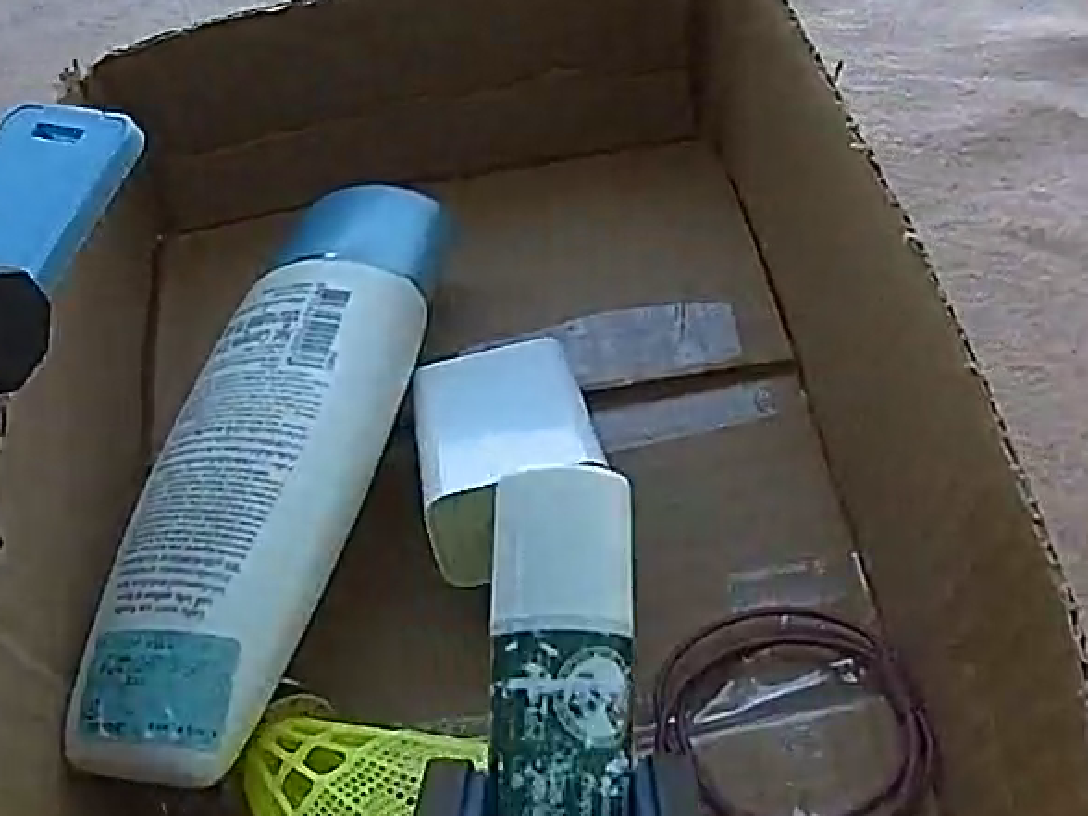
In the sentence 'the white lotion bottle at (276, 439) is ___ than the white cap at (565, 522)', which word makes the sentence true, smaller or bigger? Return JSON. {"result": "bigger"}
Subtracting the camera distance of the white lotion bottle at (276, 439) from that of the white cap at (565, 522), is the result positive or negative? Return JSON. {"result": "negative"}
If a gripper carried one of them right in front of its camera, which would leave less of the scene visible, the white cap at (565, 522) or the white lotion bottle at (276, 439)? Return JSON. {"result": "the white lotion bottle"}
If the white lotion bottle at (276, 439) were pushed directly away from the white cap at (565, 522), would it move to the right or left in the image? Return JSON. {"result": "left"}
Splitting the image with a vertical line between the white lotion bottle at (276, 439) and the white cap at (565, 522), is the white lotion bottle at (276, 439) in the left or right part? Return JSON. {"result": "left"}
